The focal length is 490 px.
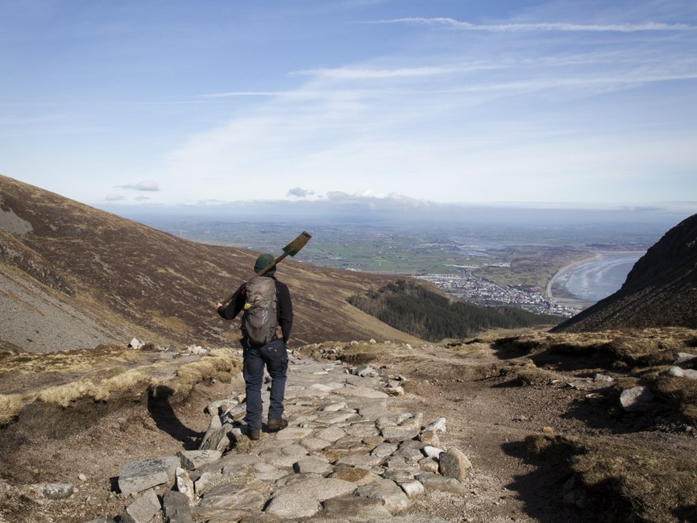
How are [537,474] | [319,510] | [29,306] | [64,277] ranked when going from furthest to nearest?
[64,277] → [29,306] → [537,474] → [319,510]

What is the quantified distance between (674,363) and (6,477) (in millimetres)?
20115

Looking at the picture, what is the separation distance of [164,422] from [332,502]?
325 inches

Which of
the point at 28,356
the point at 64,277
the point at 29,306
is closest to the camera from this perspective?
the point at 28,356

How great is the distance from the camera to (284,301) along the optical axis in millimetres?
11026

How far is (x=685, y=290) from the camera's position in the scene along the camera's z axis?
7689cm

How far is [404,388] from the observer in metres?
18.4

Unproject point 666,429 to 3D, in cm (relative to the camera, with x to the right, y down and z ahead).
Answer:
(746, 396, 1185)

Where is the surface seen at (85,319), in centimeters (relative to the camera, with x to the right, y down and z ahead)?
(-3044, 671, 5635)

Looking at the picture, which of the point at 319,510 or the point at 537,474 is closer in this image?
the point at 319,510

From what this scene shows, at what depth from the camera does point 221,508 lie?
26.7 ft

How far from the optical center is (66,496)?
30.3 feet

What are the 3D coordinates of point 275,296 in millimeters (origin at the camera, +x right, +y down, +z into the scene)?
(-1635, 790, 10934)

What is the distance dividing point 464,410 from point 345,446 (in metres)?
5.68

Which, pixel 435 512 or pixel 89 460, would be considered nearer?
pixel 435 512

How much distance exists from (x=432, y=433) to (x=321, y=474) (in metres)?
3.13

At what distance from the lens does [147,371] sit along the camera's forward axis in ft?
61.1

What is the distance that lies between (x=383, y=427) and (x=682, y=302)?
3005 inches

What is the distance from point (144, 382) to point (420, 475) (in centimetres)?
999

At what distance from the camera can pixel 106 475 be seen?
35.6 feet

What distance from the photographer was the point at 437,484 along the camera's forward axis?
9.00 metres

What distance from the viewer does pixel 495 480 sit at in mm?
9513

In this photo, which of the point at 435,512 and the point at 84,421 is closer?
the point at 435,512
